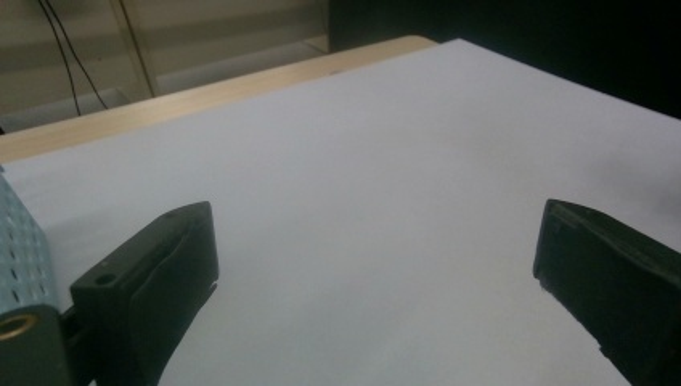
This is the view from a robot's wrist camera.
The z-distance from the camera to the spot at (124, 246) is 70 millimetres.
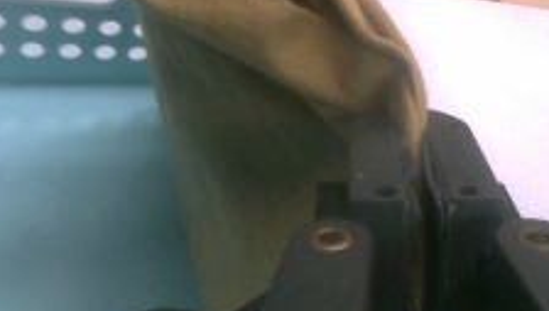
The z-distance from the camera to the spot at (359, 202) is 78 millimetres.
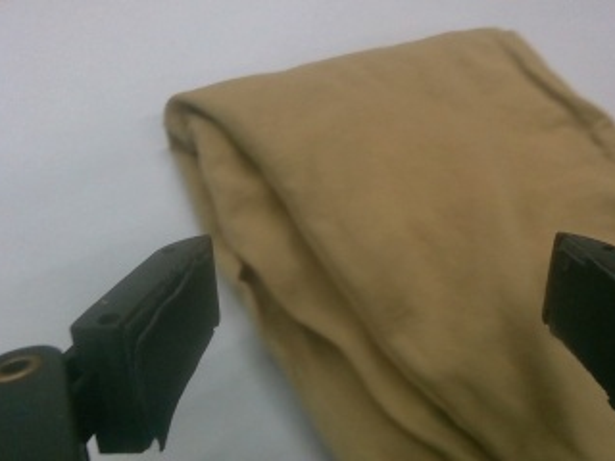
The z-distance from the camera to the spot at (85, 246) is 152 millimetres.
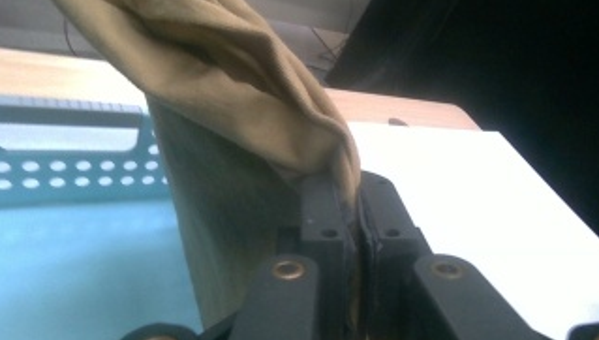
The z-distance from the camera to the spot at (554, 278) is 508 millimetres.
